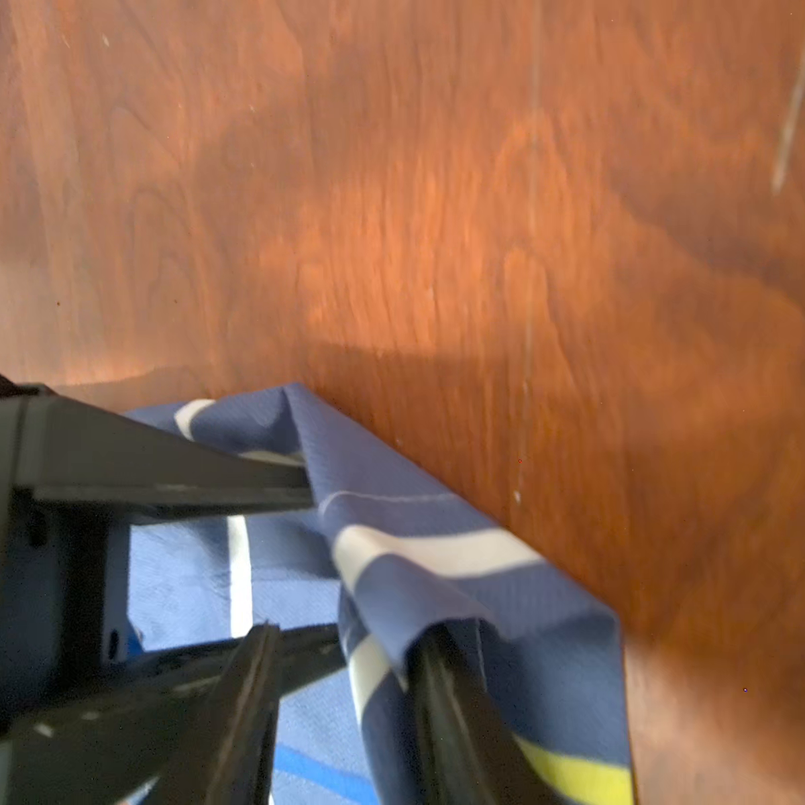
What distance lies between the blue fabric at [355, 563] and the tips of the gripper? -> about 0.8 in
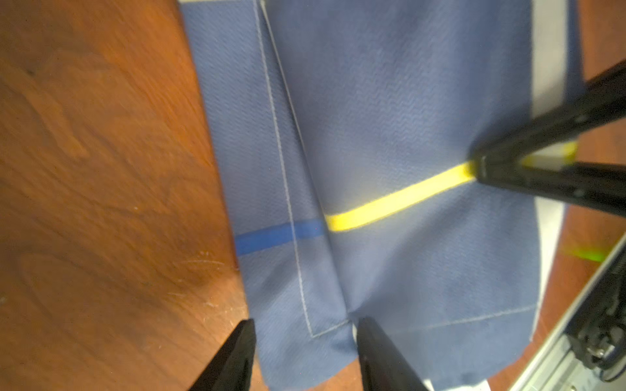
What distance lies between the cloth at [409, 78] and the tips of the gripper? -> about 3.9 in
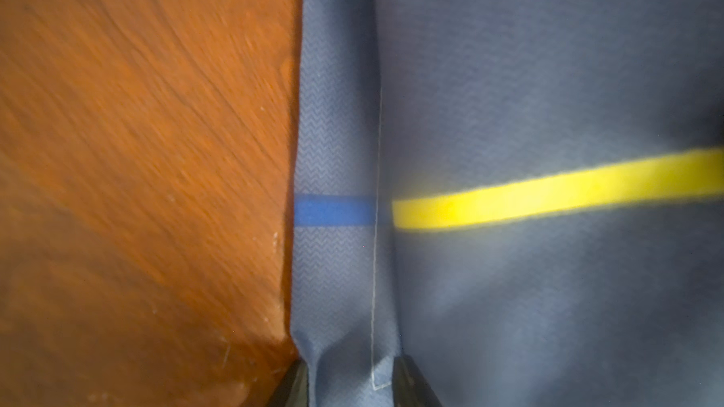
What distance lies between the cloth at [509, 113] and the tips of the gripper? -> about 3.4 in
